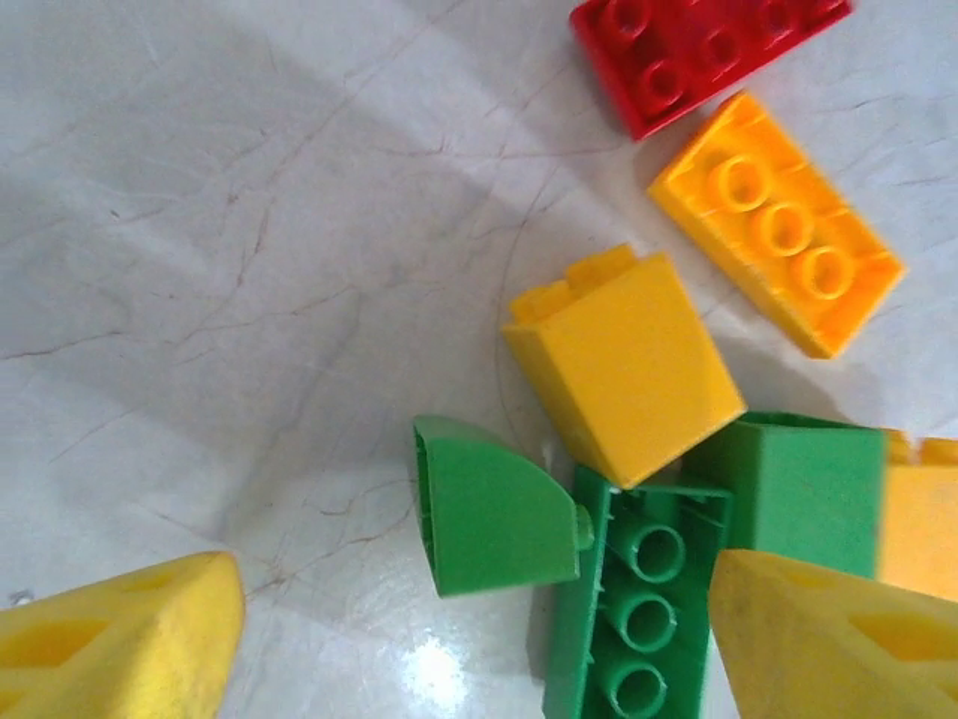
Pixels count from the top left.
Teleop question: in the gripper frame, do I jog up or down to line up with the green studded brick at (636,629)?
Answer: down
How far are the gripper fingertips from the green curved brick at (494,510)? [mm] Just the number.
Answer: 23
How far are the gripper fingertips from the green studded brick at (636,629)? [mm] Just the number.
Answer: 61
